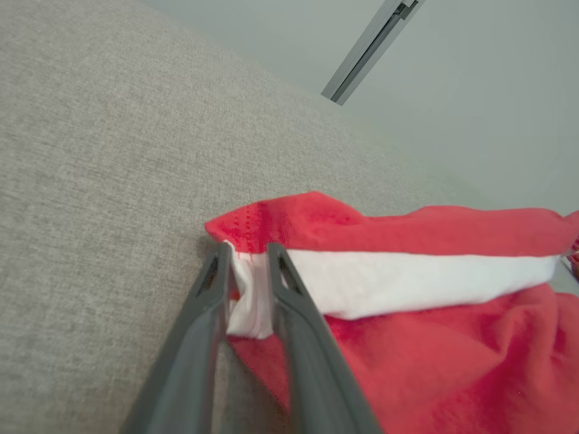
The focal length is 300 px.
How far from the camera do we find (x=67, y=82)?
13.0cm

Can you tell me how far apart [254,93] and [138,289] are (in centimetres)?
18.6

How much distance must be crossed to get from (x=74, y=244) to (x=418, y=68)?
0.647 m

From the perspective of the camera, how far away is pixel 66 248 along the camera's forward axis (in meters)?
0.089

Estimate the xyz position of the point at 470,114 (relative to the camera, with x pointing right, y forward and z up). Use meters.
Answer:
(0.384, 0.667, 0.220)

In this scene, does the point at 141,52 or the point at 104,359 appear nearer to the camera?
the point at 104,359

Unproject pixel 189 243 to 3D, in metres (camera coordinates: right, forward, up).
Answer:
(-0.040, 0.116, -0.011)

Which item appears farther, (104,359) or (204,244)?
(204,244)

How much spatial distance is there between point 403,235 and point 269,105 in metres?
0.155

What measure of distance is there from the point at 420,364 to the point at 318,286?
4.2 cm

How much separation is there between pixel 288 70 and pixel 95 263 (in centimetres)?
54.4

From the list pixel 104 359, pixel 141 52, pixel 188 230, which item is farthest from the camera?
pixel 141 52

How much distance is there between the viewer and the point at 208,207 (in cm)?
13.2

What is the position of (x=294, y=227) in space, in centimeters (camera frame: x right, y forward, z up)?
(0.1, 11.3, -0.4)

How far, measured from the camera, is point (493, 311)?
0.447ft

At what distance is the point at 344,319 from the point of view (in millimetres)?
108

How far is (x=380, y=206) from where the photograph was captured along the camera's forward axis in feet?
0.720

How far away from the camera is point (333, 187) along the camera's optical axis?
0.200 metres

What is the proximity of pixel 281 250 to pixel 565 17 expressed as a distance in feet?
2.404

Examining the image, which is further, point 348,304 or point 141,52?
point 141,52

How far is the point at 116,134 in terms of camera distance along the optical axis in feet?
0.419

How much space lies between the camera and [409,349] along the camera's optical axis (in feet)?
0.346

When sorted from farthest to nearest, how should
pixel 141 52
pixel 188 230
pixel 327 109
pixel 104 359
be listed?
pixel 327 109 > pixel 141 52 > pixel 188 230 > pixel 104 359
